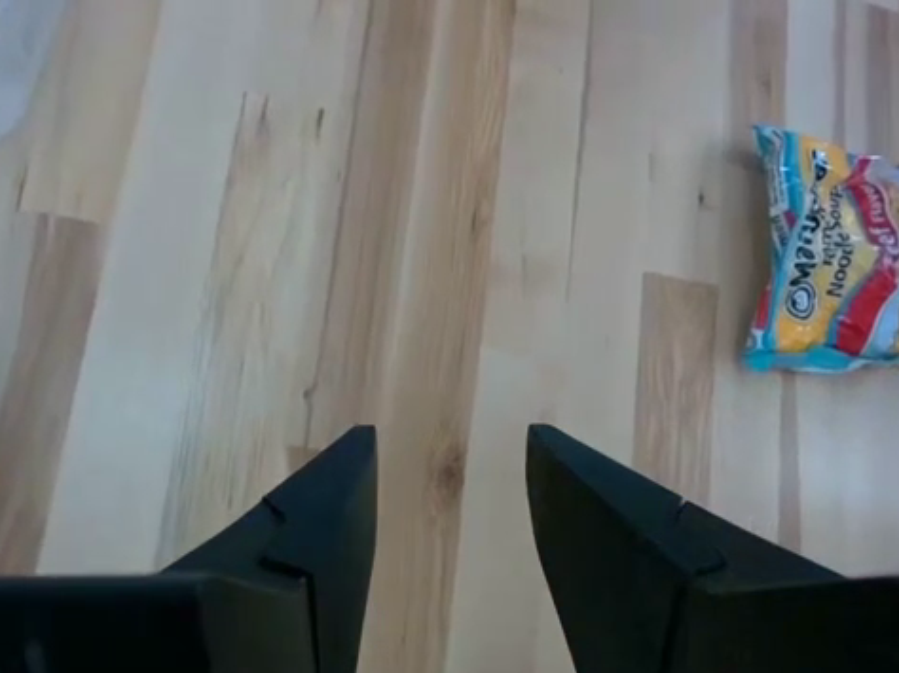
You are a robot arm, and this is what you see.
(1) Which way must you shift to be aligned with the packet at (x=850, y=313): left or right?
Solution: right
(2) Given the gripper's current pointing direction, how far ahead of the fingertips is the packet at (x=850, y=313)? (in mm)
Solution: around 211 millimetres
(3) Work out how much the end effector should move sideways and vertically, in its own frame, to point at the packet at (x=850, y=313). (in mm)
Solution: 229 millimetres right, then 38 millimetres down
